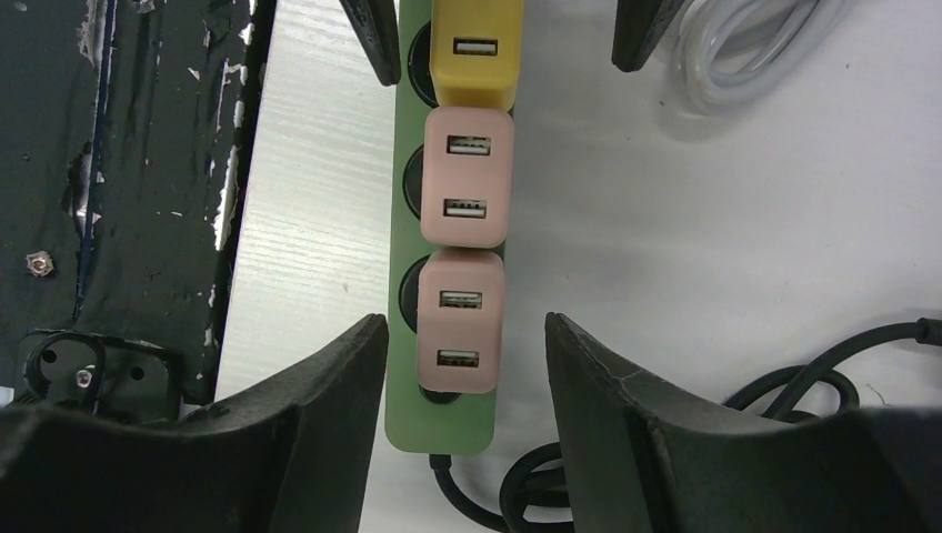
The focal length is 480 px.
Q: I need the image direction: is the yellow plug at (475, 27) up or down from the pink USB plug at (462, 282) in this shot?
A) down
B) up
A: B) up
Q: Please say whether the pink USB plug at (462, 282) is narrow enough for gripper fingers that open to 0.052 m.
A) No
B) Yes
A: B) Yes
